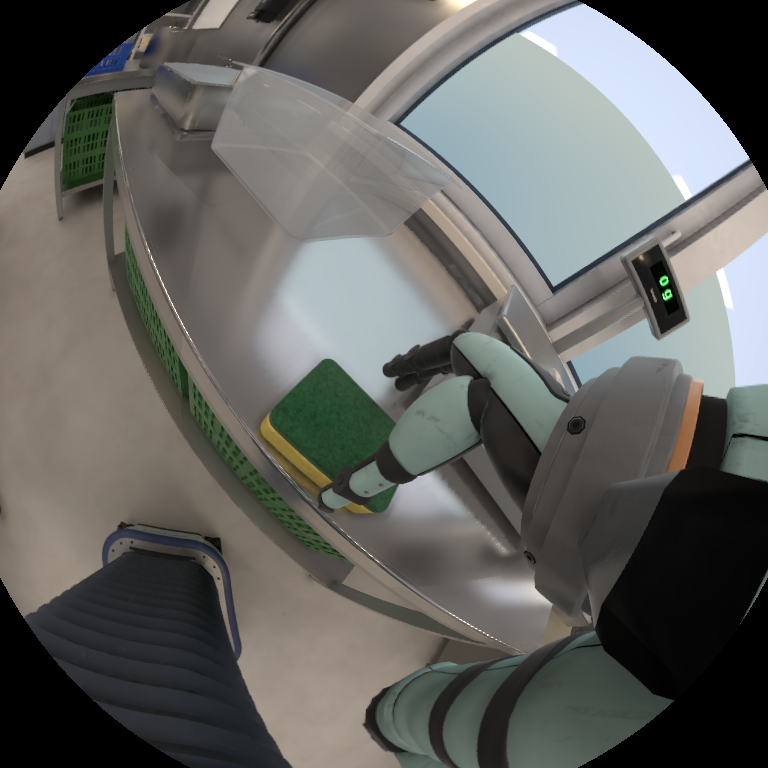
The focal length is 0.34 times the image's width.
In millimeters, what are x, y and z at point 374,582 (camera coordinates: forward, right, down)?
(974, -45, 937)

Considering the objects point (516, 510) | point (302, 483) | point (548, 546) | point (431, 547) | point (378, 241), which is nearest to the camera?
point (548, 546)

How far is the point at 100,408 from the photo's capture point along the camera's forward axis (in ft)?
1.804

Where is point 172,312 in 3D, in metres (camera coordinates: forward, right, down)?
(0.140, -0.154, -0.052)

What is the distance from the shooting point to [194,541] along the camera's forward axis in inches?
19.25

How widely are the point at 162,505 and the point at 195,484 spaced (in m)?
0.163

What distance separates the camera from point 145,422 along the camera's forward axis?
674mm

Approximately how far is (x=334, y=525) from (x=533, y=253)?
26.61 inches

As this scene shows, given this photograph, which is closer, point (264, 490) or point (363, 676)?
point (264, 490)

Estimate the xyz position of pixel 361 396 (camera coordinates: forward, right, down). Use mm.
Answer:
(178, -15, 9)

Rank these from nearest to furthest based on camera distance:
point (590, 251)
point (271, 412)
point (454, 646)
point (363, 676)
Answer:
point (271, 412)
point (590, 251)
point (363, 676)
point (454, 646)

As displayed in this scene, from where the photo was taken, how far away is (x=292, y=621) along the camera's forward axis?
680 mm

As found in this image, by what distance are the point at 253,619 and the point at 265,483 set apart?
70.8 cm

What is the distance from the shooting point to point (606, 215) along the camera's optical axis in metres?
0.351

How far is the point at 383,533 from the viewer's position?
0.580ft

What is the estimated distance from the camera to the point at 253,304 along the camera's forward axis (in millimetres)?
186

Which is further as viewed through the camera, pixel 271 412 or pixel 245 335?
pixel 245 335

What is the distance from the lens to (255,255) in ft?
0.673

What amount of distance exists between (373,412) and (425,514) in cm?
11.1

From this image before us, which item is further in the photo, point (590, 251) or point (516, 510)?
point (590, 251)

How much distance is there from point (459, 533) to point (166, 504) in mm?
978

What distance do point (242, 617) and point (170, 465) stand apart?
0.637m

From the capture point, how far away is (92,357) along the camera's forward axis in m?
0.563
